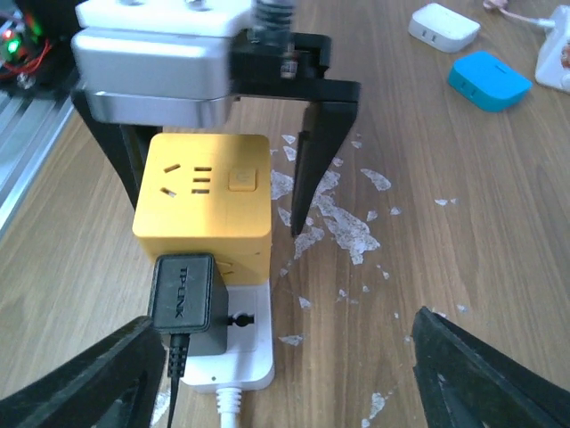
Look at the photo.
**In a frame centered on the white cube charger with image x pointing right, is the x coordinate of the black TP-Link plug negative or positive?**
negative

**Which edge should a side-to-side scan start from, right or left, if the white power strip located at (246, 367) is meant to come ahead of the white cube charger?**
left

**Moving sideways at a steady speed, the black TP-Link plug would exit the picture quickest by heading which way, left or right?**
left

